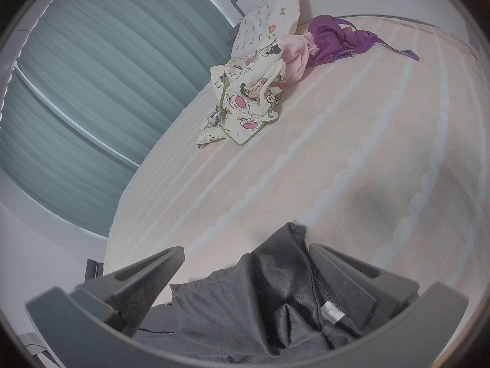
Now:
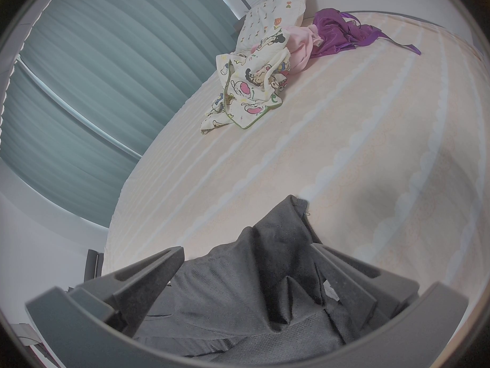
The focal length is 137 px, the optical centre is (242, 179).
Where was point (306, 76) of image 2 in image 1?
[303, 87]
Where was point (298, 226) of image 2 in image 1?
[296, 254]
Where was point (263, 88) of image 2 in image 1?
[259, 102]
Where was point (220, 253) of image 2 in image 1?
[220, 279]
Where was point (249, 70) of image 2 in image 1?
[244, 84]
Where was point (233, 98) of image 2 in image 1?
[228, 112]
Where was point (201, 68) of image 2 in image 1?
[197, 77]
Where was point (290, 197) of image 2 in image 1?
[288, 224]
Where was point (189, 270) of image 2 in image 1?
[190, 293]
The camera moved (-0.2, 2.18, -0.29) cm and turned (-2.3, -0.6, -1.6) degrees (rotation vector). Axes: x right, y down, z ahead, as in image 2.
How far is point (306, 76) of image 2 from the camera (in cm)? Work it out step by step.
In image 1: (303, 87)
Lens distortion: too large to triangulate
Depth by eye ≈ 22.7 cm
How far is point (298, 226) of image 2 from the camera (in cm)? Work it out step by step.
In image 1: (296, 254)
Lens distortion: too large to triangulate
Depth by eye ≈ 11.2 cm
